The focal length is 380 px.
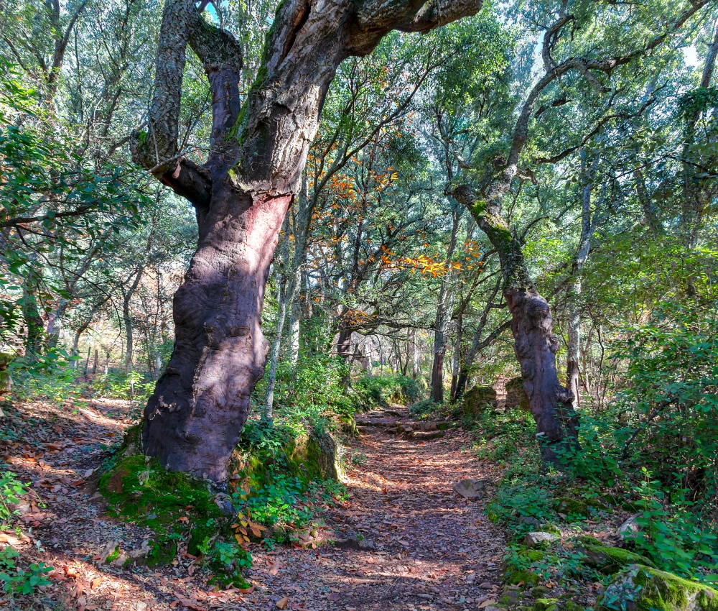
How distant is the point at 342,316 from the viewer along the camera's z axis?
1135 cm

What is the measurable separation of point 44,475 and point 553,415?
717 cm

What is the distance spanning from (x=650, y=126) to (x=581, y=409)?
275 inches

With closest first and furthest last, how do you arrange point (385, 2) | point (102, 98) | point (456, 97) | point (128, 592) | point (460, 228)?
point (128, 592)
point (385, 2)
point (102, 98)
point (456, 97)
point (460, 228)

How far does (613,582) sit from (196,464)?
3701mm

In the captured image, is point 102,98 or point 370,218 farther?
point 370,218

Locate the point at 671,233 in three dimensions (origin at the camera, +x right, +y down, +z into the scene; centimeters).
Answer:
(650, -150, 796)

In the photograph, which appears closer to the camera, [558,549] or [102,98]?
[558,549]

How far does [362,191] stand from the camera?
12.4 meters

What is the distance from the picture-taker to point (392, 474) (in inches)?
332

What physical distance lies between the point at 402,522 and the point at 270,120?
5891mm

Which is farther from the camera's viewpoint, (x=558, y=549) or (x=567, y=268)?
(x=567, y=268)

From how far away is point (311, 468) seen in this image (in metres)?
6.27

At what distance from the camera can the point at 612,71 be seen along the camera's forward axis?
9.48m

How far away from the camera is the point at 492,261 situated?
14.8 meters

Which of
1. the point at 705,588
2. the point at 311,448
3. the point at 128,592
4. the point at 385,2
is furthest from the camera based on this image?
the point at 311,448

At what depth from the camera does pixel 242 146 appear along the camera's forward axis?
452cm

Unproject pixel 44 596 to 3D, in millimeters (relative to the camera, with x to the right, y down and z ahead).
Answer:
(-1971, 1827, 2404)

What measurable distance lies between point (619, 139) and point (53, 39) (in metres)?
12.3

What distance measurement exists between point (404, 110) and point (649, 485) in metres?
8.71

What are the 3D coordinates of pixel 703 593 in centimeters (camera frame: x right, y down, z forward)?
(207, 173, 230)

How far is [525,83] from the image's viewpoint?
16.1m

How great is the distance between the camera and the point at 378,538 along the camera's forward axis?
17.0 ft
